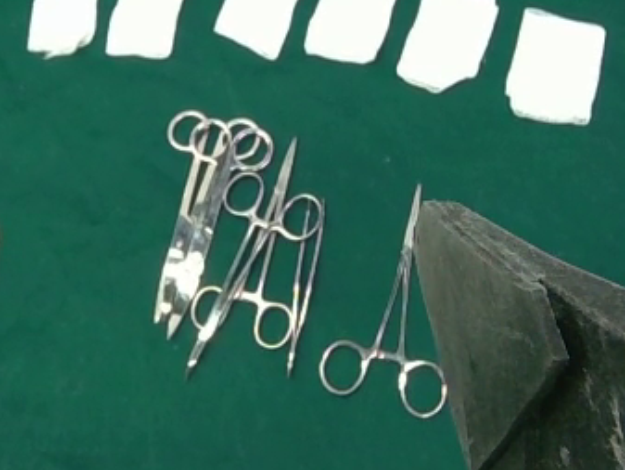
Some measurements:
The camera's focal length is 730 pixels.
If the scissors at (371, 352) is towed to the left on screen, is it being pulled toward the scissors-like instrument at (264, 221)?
yes
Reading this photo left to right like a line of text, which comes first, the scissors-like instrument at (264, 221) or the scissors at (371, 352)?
the scissors-like instrument
